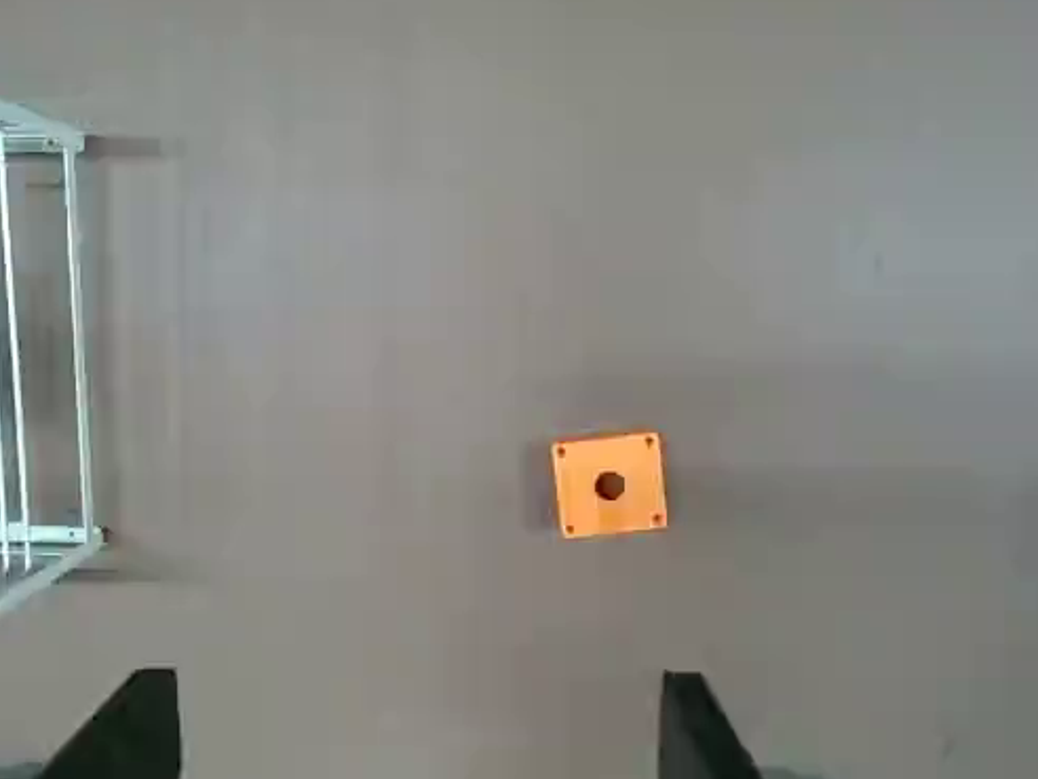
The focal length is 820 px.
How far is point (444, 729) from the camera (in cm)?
66.0
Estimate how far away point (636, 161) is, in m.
0.597
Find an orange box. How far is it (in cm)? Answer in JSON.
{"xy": [606, 476], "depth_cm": 59.8}
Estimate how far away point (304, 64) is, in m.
0.592
